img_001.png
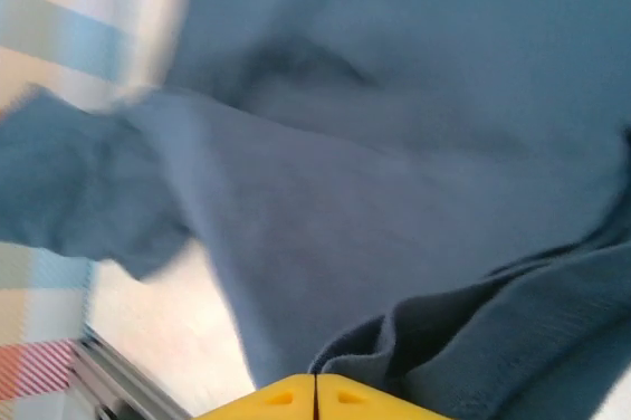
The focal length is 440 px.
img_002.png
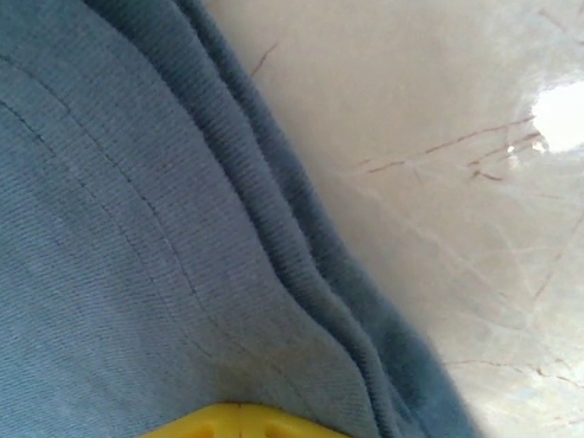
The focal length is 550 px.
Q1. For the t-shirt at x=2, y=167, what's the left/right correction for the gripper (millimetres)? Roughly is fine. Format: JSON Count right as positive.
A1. {"right_mm": -30}

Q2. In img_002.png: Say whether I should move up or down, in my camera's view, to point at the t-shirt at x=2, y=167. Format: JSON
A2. {"result": "up"}

